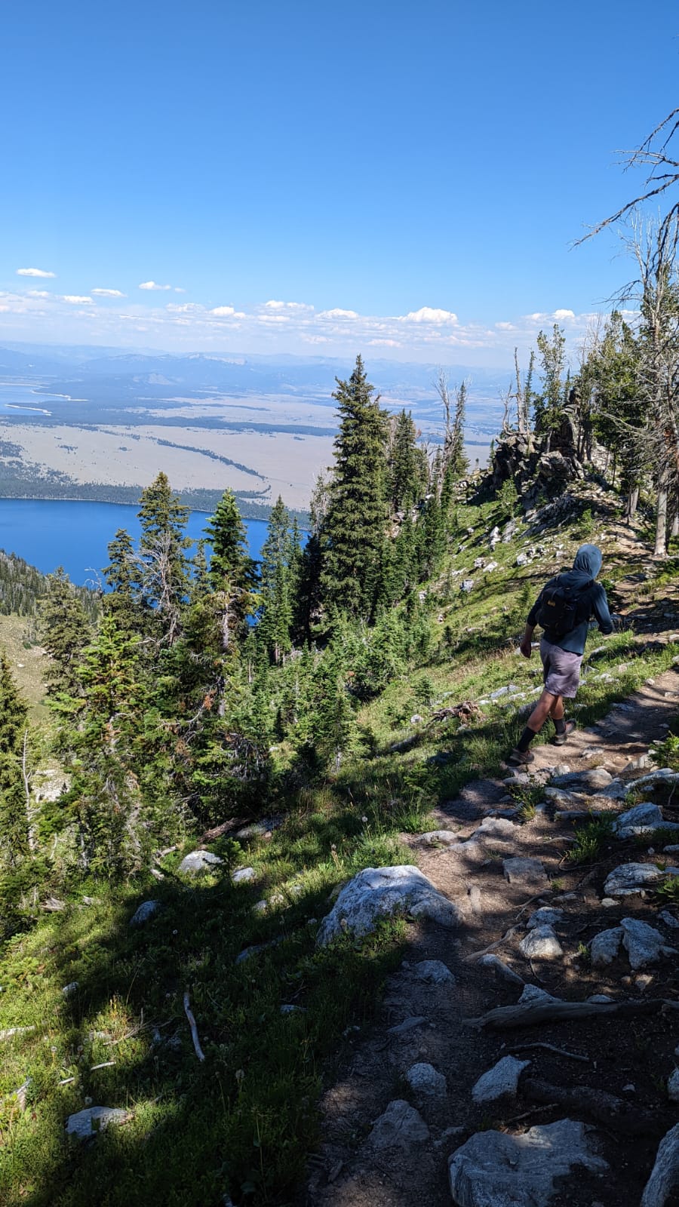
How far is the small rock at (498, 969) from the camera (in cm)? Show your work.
Edges: (481, 957), (524, 984)
Actual size ≈ 39.2 cm
Size in the image = √((524 − 481)² + (984 − 957)²) = 51 px
Focal length ≈ 570 px
Depth = focal length × actual size / size in the image = 570 × 39.2 / 51 = 438.1 cm
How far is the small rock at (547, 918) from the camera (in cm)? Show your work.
Edges: (527, 920), (563, 915)
Actual size ≈ 30.9 cm
Size in the image = √((563 − 527)² + (920 − 915)²) = 36 px
Depth = focal length × actual size / size in the image = 570 × 30.9 / 36 = 489.2 cm
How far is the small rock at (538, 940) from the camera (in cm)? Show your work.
Edges: (518, 948), (562, 948)
Actual size ≈ 34.2 cm
Size in the image = 562 − 518 = 44 px
Depth = focal length × actual size / size in the image = 570 × 34.2 / 44 = 443.0 cm
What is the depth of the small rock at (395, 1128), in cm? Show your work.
Edges: (369, 1133), (429, 1133)
Actual size ≈ 34.0 cm
Size in the image = 429 − 369 = 60 px
Depth = focal length × actual size / size in the image = 570 × 34.0 / 60 = 323.0 cm
